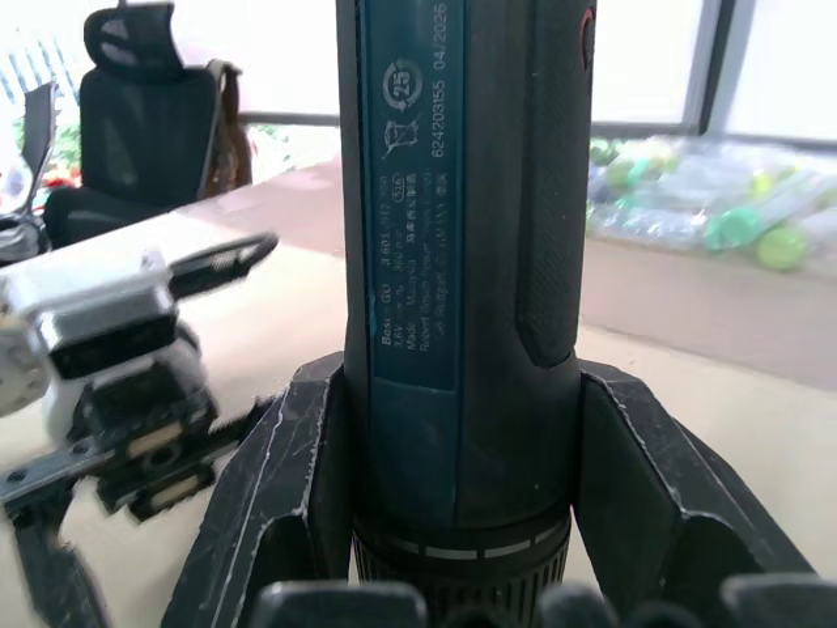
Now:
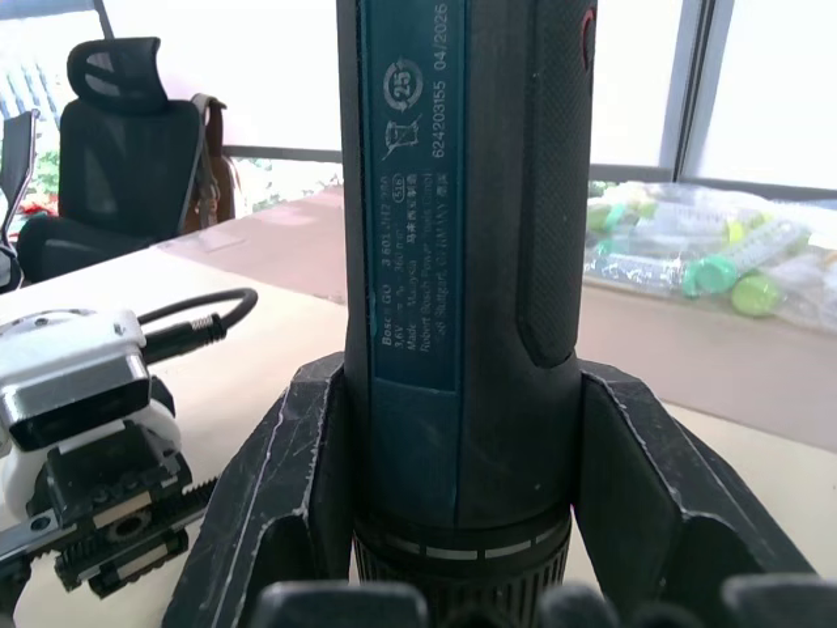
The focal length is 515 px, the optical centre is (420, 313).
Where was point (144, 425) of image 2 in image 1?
[172, 363]
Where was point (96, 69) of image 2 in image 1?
[111, 37]
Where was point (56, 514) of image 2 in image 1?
[95, 440]
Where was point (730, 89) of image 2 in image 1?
[762, 39]
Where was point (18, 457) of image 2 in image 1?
[58, 386]
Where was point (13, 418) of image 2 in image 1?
[51, 345]
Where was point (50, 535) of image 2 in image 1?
[90, 459]
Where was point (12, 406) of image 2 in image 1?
[49, 332]
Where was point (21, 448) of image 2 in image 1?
[61, 375]
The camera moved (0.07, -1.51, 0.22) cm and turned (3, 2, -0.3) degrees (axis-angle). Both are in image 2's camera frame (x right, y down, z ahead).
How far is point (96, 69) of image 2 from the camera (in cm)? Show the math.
Same point in image 1: (111, 37)
Lens distortion: small
Corrected for the turn = (111, 37) rotated by (-3, -2, 0.3) degrees = (96, 64)
Parallax in y = 64 - 69 = -5 px, too small to triangulate
Depth by eye: about 120.3 cm
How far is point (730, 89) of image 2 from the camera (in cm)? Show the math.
Same point in image 1: (762, 39)
Lens distortion: small
Corrected for the turn = (762, 39) rotated by (-3, -2, 0.3) degrees = (730, 80)
Parallax in y = 80 - 89 = -9 px, too small to triangulate
Depth by eye: about 75.5 cm
